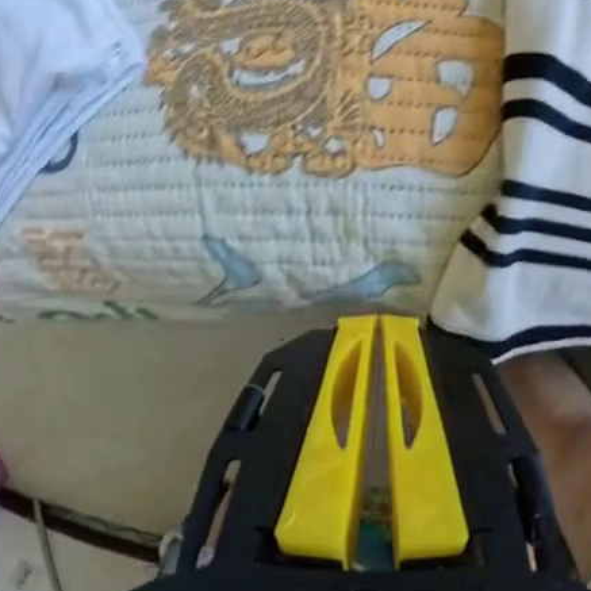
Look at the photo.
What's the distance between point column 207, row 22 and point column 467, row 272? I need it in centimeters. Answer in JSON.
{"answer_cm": 17.8}

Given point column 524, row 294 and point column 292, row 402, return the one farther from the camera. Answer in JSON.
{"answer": "point column 524, row 294"}

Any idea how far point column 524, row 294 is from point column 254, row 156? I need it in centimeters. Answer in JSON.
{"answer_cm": 14.6}

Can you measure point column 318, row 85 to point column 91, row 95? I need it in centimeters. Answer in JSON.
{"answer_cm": 11.9}

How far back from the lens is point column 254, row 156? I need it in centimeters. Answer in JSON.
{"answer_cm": 17.2}

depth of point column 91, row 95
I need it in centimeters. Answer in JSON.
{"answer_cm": 17.2}

